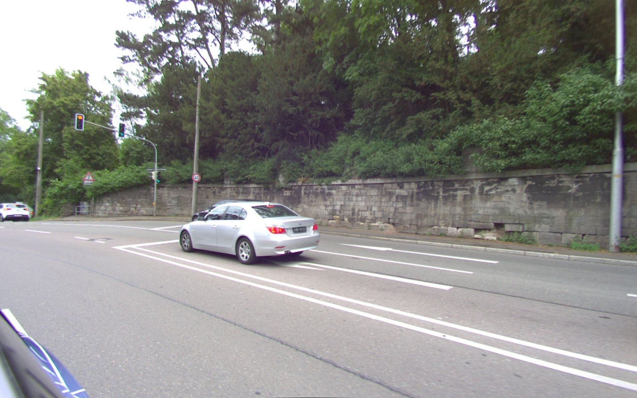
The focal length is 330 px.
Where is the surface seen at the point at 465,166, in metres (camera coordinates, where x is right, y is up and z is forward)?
(5.33, 1.05, 11.58)

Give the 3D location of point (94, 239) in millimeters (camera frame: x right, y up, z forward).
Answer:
(-8991, -1649, 13565)

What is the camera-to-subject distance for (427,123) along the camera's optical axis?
41.9 ft

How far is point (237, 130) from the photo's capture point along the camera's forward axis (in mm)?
21586

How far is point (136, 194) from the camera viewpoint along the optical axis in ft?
84.8

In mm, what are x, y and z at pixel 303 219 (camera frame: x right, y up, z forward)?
(-242, -488, 7858)

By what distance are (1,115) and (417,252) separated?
232 ft

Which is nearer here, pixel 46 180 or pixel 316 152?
pixel 316 152

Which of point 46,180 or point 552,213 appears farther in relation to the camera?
point 46,180

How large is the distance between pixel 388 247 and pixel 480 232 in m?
3.36

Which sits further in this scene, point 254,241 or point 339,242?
point 339,242

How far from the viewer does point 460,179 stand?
11.6 meters

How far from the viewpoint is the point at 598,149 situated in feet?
28.8

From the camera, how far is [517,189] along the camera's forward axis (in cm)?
1044

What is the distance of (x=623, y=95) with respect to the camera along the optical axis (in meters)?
7.93

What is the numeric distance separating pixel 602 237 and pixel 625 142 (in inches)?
96.7

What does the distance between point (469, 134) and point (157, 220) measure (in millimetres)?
19830

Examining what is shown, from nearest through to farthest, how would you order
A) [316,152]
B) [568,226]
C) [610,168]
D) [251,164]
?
1. [610,168]
2. [568,226]
3. [316,152]
4. [251,164]

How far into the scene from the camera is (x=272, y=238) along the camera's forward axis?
287 inches

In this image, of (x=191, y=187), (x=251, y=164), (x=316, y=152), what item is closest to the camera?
(x=316, y=152)

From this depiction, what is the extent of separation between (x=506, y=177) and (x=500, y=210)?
41.5 inches

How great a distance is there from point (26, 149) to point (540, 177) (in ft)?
131

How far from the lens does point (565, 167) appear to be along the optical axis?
31.1ft
